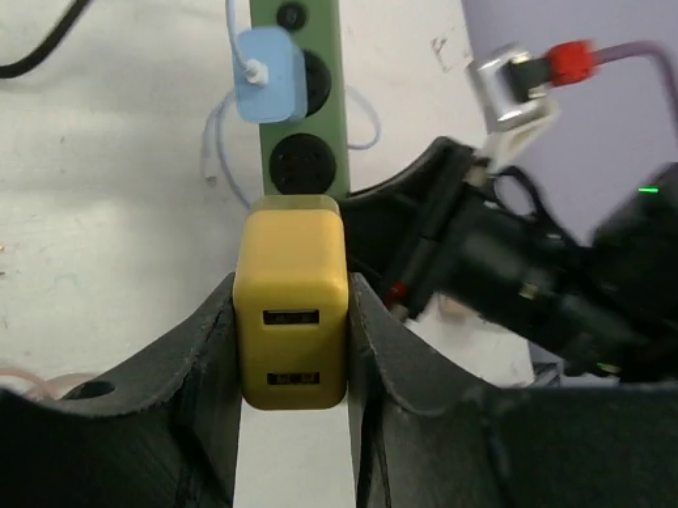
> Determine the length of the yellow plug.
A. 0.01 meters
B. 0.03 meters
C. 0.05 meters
C
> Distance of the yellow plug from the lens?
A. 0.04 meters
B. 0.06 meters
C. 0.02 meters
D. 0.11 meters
D
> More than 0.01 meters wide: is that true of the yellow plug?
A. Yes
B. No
A
